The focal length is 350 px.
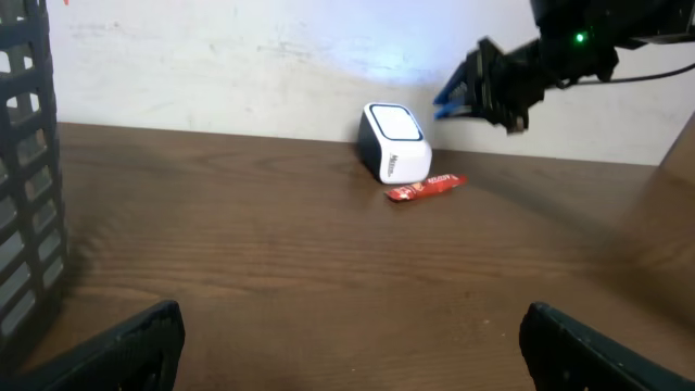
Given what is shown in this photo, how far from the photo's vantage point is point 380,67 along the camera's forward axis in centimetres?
59.0

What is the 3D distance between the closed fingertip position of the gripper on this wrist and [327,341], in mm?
211

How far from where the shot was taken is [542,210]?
1.833 feet

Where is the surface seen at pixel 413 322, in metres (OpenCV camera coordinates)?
(0.057, 0.114, 0.320)

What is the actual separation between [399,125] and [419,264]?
0.241 metres

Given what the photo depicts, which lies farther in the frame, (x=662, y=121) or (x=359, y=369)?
(x=662, y=121)

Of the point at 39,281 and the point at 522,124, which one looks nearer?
the point at 39,281

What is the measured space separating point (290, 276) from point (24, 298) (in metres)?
0.192

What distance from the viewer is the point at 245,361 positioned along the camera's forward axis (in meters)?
0.260

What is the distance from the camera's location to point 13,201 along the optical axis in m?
0.181

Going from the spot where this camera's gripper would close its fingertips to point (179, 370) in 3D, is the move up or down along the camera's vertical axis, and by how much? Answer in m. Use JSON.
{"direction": "down", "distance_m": 0.089}

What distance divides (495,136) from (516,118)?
28.0 cm

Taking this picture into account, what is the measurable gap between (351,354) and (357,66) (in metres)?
0.453

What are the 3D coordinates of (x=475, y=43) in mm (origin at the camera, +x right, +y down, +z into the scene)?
(215, -263, 604)

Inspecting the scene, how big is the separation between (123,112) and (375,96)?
0.402m

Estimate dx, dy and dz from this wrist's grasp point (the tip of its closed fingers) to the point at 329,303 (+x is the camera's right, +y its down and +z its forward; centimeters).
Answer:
(-1.8, 6.4, 22.6)

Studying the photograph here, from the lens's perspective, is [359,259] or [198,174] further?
[198,174]

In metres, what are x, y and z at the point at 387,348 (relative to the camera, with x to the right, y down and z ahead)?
(0.031, 0.126, 0.293)

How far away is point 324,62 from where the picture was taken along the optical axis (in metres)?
0.565

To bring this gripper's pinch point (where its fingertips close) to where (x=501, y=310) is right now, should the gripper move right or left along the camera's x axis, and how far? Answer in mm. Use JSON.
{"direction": "right", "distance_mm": 153}

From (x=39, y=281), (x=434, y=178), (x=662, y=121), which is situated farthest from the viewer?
(x=662, y=121)

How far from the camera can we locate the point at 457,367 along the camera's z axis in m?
0.289

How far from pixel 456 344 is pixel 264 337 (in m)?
0.165

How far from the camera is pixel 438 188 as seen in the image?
0.538 m

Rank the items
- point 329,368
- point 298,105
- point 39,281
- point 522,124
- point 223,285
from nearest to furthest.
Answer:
point 39,281 → point 329,368 → point 223,285 → point 522,124 → point 298,105

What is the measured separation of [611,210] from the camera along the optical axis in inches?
23.97

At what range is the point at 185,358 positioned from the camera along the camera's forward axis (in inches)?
9.94
